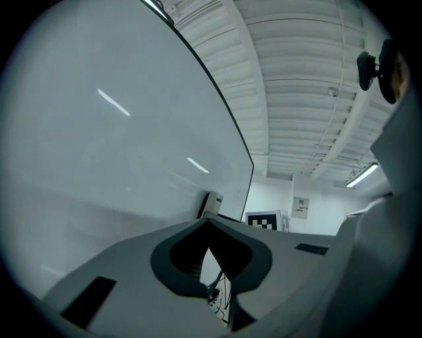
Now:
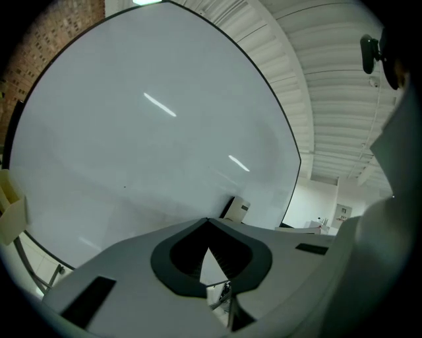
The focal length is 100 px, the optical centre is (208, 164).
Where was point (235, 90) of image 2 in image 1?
[156, 90]
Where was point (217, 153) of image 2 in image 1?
[120, 182]
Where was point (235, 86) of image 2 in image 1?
[157, 84]
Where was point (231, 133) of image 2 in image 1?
[142, 151]
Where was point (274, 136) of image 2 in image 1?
[217, 146]
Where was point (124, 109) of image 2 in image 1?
out of view
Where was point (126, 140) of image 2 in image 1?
out of view
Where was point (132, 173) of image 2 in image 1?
out of view
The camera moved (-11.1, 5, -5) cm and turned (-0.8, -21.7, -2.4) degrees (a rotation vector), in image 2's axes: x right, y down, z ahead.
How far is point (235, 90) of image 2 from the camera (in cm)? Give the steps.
Same point in image 1: (156, 90)
Lens distortion: too large to triangulate
Depth by eye ≈ 24.6 cm
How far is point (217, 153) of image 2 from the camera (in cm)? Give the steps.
Same point in image 1: (120, 182)
Lens distortion: too large to triangulate
Depth by eye ≈ 23.5 cm
